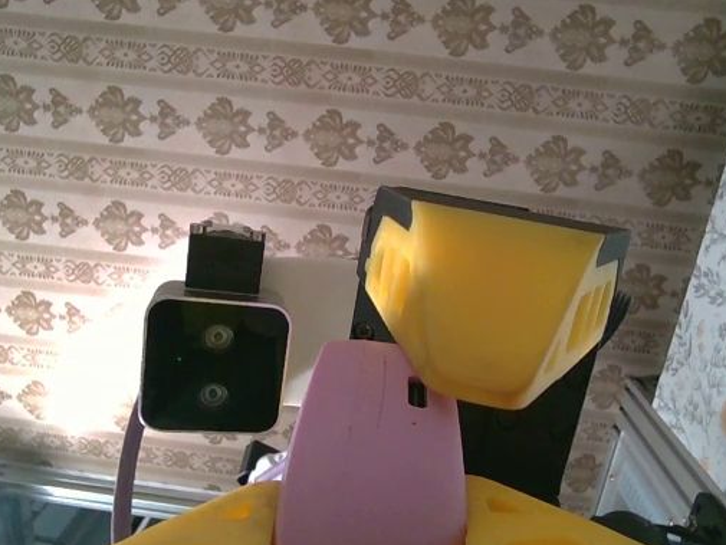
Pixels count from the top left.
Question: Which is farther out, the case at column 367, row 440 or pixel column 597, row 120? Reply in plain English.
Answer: I think pixel column 597, row 120.

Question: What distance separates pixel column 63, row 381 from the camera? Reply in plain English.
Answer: The camera is 817 millimeters from pixel column 63, row 381.

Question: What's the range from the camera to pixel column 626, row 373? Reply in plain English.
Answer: It's about 751 millimeters away.

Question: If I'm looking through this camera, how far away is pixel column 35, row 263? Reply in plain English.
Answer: 765 millimeters, roughly.

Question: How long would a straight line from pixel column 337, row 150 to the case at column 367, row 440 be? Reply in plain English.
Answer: Roughly 641 millimeters.

